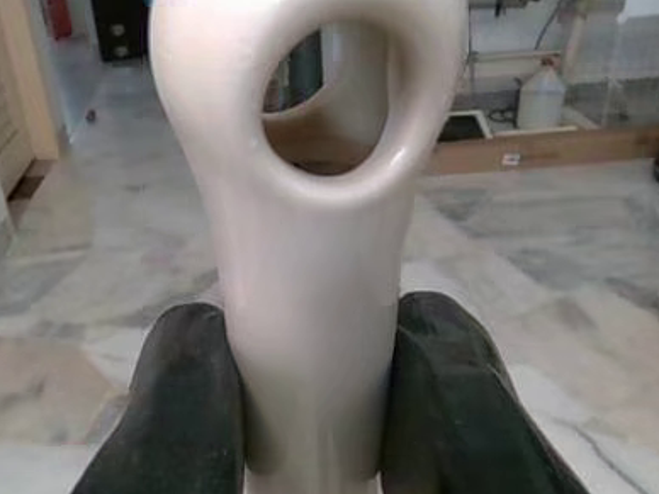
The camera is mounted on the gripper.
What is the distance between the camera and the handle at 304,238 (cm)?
6.8 centimeters
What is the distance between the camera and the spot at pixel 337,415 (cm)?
8.2 centimeters
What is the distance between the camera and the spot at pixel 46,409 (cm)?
115.7 centimeters
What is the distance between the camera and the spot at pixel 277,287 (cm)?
7.2 centimeters
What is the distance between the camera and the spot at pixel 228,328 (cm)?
8.2 centimeters
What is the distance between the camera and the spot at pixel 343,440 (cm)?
8.5 centimeters
